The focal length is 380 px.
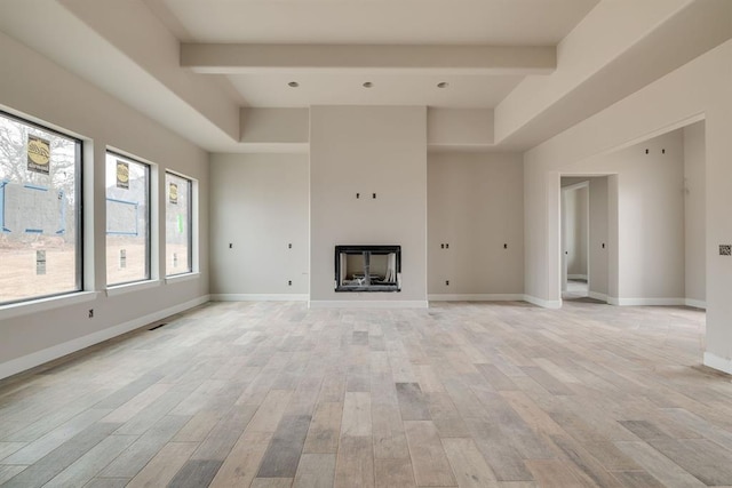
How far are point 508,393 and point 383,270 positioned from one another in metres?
3.98

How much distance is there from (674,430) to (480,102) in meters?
5.26

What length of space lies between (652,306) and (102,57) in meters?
8.27

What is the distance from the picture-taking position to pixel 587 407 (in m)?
2.48

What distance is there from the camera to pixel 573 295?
7945 millimetres

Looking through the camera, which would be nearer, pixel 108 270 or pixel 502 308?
pixel 108 270

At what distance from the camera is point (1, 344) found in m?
2.99

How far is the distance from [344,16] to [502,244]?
5.00 metres

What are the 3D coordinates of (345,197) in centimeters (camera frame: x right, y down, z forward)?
(-33, -78, 636)

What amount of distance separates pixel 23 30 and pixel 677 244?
8980 millimetres

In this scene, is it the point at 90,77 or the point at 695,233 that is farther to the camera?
the point at 695,233

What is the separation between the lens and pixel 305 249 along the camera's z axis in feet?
23.7

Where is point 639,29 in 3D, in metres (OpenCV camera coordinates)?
(2.20, -1.72, 3.05)

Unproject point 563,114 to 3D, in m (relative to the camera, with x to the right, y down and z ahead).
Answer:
(2.58, -1.69, 4.97)

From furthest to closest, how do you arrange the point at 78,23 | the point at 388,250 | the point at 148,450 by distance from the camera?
the point at 388,250, the point at 78,23, the point at 148,450

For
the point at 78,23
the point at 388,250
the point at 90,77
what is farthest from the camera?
the point at 388,250

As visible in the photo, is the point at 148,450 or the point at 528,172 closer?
the point at 148,450

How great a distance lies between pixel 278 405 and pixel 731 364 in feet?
11.8

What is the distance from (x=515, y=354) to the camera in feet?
12.0

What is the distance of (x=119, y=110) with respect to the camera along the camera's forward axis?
176 inches

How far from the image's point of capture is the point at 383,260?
658cm

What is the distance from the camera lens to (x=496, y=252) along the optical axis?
724cm

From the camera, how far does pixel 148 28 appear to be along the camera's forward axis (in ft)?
12.1
